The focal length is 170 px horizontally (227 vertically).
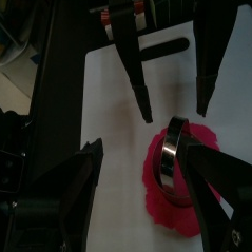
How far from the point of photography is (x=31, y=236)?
0.228 ft

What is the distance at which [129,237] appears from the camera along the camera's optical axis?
0.176 m

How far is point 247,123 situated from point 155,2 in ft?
0.647

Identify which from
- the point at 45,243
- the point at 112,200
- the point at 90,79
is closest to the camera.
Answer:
the point at 45,243

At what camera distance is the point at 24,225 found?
0.233ft

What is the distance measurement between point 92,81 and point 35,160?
0.126 meters

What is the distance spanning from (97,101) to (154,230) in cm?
15.3

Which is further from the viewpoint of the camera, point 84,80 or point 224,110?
point 84,80

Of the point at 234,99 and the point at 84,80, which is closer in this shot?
the point at 234,99

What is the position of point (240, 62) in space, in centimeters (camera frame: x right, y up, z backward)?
(14.9, 6.1, -20.9)

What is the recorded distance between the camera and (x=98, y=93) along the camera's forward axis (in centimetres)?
25.5

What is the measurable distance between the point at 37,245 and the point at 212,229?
95 millimetres

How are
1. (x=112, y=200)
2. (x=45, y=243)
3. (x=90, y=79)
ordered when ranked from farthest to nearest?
(x=90, y=79) → (x=112, y=200) → (x=45, y=243)

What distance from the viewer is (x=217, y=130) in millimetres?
191

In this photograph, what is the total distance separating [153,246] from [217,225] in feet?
0.286

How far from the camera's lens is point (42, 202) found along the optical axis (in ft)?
0.237

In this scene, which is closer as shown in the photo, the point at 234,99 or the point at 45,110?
the point at 234,99

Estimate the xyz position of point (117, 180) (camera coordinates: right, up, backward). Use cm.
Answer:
(-1.0, -5.0, -20.0)

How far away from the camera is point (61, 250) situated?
0.251ft

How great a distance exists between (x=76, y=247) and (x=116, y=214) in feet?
0.302

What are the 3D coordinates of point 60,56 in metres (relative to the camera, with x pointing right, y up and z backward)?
(-0.124, 0.099, -0.313)

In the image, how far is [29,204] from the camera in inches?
2.83

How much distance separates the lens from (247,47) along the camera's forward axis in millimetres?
213
